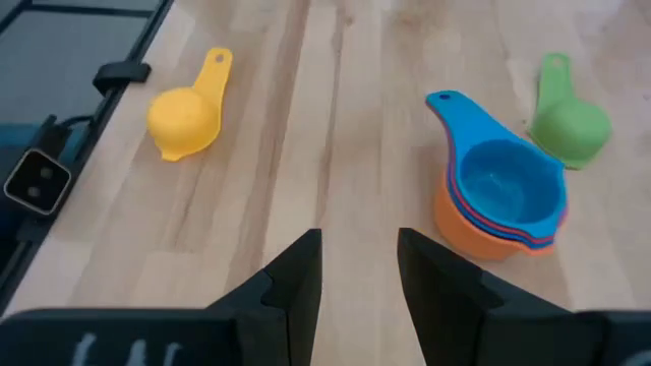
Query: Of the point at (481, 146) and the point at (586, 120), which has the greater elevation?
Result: the point at (481, 146)
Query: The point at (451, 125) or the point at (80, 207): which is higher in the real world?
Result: the point at (451, 125)
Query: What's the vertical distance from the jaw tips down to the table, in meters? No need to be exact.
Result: 0.15 meters
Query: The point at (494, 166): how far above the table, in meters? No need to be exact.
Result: 0.03 meters
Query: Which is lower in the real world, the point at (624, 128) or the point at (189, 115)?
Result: the point at (624, 128)
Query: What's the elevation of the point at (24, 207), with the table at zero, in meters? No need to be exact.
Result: 0.03 meters
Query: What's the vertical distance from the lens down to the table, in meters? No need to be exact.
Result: 0.25 meters
